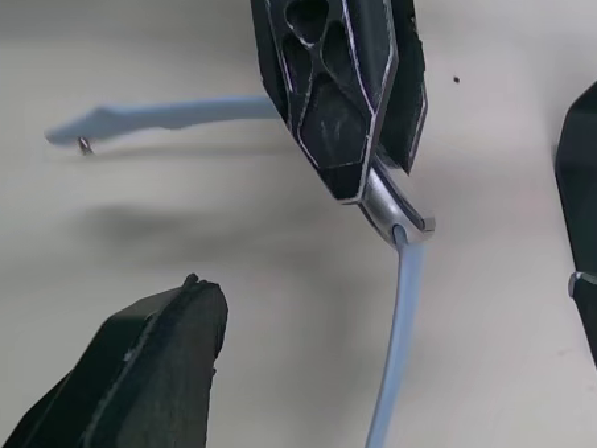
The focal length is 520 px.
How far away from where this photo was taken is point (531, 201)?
227mm

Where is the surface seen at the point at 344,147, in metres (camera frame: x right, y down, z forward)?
(0.009, -0.014, 0.097)

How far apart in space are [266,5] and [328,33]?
0.54 inches

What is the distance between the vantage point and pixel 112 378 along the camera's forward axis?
63 millimetres

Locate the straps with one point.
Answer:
[392, 373]

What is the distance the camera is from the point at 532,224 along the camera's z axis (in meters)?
0.22

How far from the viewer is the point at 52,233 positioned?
0.584ft

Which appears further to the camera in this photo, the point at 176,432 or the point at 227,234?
the point at 227,234

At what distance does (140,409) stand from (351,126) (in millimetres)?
59

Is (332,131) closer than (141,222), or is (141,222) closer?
(332,131)

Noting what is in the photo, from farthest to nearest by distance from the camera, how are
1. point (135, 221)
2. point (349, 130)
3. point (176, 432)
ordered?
1. point (135, 221)
2. point (349, 130)
3. point (176, 432)

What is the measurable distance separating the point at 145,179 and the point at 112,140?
0.02m

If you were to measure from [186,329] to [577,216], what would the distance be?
0.679 feet

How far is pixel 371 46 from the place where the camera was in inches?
3.57

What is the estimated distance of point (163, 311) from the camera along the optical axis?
7.6 cm

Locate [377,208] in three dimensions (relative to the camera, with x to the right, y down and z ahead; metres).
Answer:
(0.016, -0.003, 0.104)

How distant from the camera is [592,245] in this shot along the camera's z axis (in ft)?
0.73

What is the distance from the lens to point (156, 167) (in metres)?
0.19
